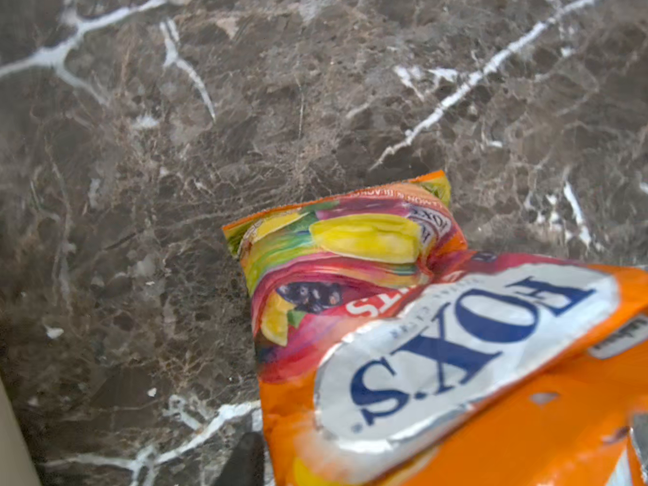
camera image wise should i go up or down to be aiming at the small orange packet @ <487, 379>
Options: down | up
up
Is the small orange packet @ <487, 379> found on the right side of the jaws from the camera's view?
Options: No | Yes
Yes
